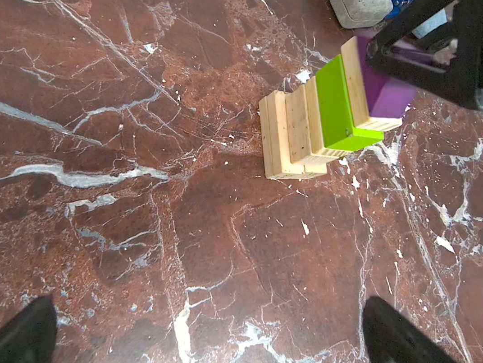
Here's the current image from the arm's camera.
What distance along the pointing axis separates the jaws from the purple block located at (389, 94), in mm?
Along the tool axis, the purple block located at (389, 94) sits beyond the tool tip by 119 millimeters.
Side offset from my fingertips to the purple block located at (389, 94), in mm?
The arm's lateral step to align the jaws with the purple block located at (389, 94) is 113 millimeters right.
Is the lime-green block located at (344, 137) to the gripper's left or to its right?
To reach the lime-green block located at (344, 137), the hand has to go right.
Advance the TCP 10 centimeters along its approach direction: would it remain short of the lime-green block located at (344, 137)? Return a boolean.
True
